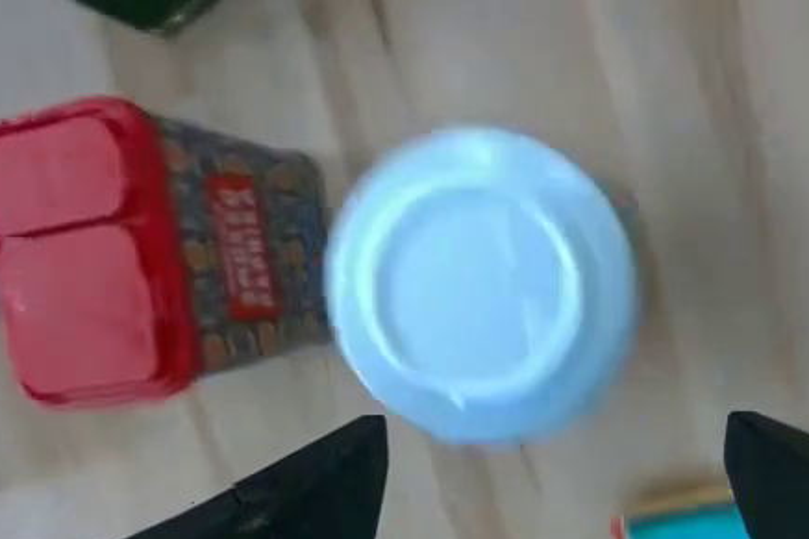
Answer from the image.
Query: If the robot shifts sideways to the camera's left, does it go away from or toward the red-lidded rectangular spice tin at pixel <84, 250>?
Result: toward
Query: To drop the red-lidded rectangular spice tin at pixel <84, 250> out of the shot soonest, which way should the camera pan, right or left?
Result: right
